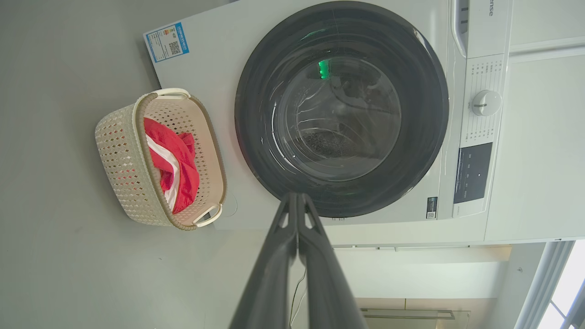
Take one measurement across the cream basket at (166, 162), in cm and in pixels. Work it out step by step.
True span ≈ 22.6 cm
Edges: (110, 182), (216, 145)
Span in pixels = sqrt((216 - 110)^2 + (182 - 145)^2) = 112 px
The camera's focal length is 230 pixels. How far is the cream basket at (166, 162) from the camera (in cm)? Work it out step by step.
Distance from the camera = focal length * true span / span in pixels = 230 * 22.6 / 112 = 46.4 cm
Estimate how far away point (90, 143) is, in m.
0.40
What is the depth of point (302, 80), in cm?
50.0
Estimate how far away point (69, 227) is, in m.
0.35
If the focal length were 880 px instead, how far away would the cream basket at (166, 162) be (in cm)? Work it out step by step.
Distance from the camera = focal length * true span / span in pixels = 880 * 22.6 / 112 = 177.6 cm
